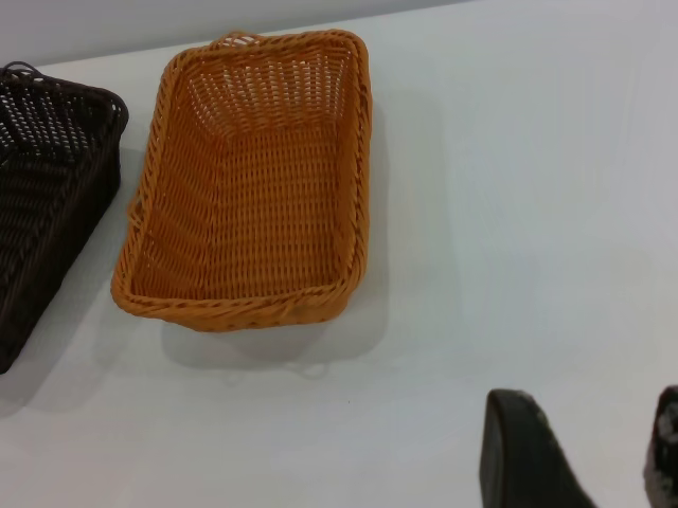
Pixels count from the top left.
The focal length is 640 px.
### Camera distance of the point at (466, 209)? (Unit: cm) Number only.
61.1

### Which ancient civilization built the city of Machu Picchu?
The Inca civilization built Machu Picchu.

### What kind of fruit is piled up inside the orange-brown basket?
None; that basket is empty

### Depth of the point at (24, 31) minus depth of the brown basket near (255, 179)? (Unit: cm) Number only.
16.2

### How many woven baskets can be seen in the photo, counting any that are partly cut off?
Two

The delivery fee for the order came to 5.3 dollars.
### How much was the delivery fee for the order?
5.3 dollars

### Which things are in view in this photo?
An orange-brown basket, a black basket, a white surface and dark gripper fingers

